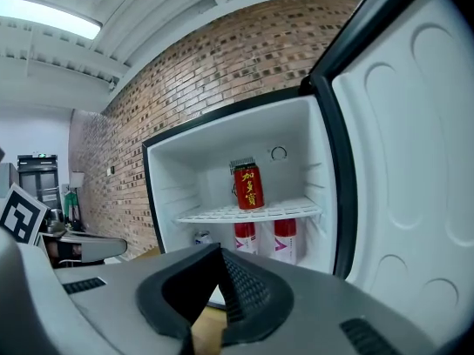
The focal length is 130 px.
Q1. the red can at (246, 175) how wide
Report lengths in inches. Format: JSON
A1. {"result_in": 2.3}

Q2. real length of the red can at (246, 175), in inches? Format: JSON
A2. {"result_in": 4.0}

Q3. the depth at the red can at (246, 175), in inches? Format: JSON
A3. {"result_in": 11.7}

